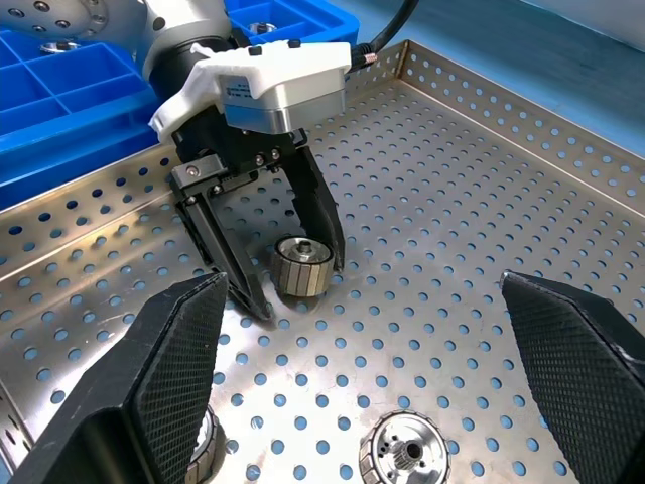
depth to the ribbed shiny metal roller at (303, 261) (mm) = 217
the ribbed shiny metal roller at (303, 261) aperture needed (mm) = 33
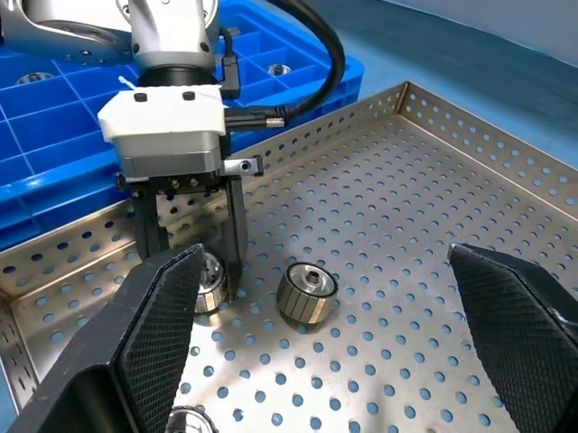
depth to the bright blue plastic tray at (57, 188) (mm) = 220
